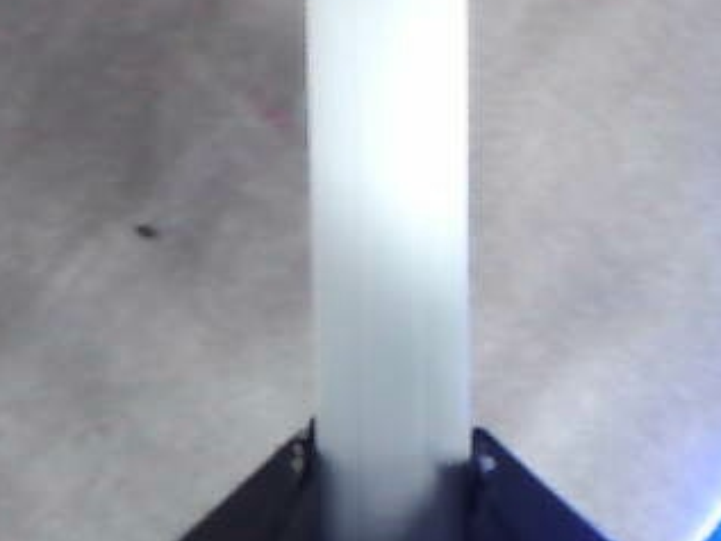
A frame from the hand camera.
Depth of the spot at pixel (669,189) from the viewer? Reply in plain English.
About 0.249 m.
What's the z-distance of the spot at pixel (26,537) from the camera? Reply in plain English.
It's about 0.257 m away.
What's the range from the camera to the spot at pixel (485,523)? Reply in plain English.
Its depth is about 0.107 m.
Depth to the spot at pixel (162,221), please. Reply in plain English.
Close to 0.258 m.
